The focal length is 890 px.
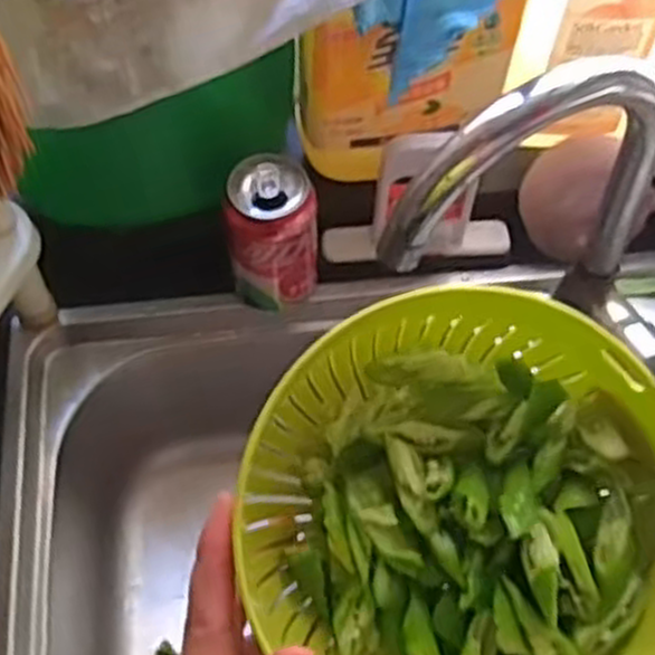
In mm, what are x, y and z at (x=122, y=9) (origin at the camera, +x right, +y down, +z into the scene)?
(-114, -176, 489)

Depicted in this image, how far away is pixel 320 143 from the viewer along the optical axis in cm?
65.0

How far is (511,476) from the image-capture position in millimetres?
326

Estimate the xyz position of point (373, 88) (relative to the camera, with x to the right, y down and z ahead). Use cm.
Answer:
(3.1, -16.3, 61.0)

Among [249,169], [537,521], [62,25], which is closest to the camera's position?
[537,521]

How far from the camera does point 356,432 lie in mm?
334

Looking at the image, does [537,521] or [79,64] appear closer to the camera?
[537,521]

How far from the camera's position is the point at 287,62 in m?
0.63

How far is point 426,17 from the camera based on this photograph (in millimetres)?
527

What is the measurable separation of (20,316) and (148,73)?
219 mm

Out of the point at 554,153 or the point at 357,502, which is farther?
the point at 554,153

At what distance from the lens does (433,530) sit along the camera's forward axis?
321mm

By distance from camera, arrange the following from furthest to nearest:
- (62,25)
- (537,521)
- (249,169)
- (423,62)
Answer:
1. (249,169)
2. (423,62)
3. (62,25)
4. (537,521)

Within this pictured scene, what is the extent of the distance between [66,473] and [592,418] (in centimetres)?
41.6

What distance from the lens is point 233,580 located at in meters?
0.28

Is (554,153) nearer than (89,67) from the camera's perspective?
No

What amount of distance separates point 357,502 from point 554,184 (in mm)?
408

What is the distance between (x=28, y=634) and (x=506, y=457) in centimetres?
37.7

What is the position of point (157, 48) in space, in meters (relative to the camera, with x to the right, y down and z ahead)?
(-0.102, -0.166, 0.529)

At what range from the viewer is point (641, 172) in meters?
0.52

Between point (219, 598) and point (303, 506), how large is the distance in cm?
6.9

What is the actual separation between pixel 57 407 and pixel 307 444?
0.37 m

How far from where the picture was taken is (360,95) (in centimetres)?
61.6
